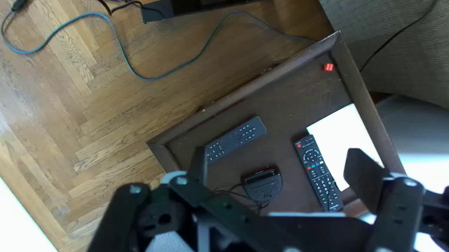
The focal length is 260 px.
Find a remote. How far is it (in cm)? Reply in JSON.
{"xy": [320, 177], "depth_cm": 63.9}
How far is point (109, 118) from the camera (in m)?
1.308
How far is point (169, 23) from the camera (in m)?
1.194
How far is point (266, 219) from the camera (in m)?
0.086
